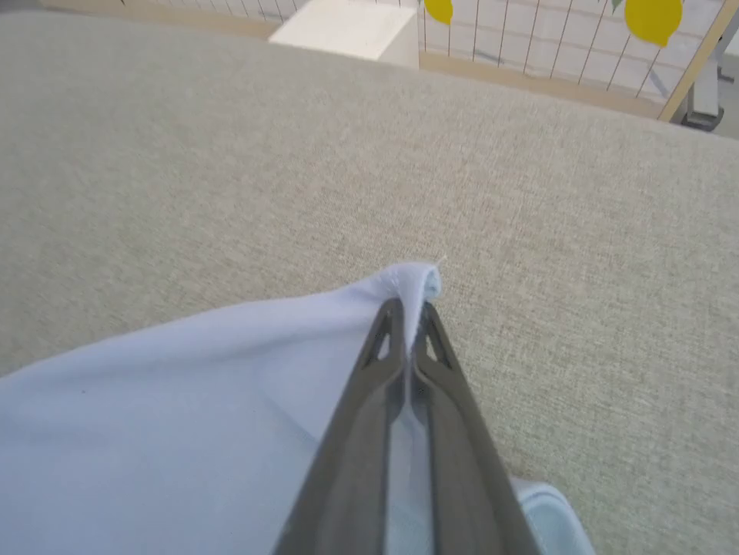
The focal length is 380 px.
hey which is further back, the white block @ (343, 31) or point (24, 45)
white block @ (343, 31)
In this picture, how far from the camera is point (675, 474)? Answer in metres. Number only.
0.111
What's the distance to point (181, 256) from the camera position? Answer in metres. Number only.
0.176
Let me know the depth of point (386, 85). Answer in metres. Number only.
0.234
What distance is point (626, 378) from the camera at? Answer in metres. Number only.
0.127
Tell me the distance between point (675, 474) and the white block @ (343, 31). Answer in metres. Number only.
0.770
